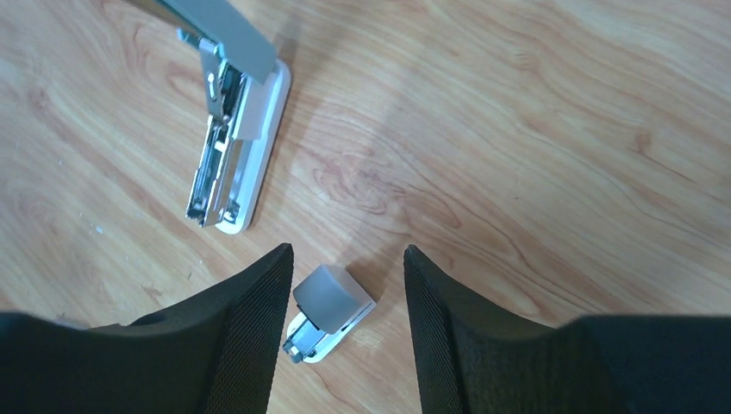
Find the distance between the spot at pixel (x=150, y=286) and the spot at pixel (x=644, y=166).
A. 12 inches B. 23 inches
Answer: A. 12 inches
For this image, determine the depth of the spot at pixel (x=365, y=96).
A. 15 inches B. 7 inches C. 21 inches D. 10 inches
Answer: B. 7 inches
What depth would a depth sensor at the camera report for the spot at pixel (x=464, y=187)?
A. 4 inches B. 7 inches
Answer: B. 7 inches
How much is the distance from the spot at pixel (x=464, y=187) to the spot at pixel (x=365, y=96)?
A. 5 inches B. 1 inch C. 3 inches
Answer: C. 3 inches
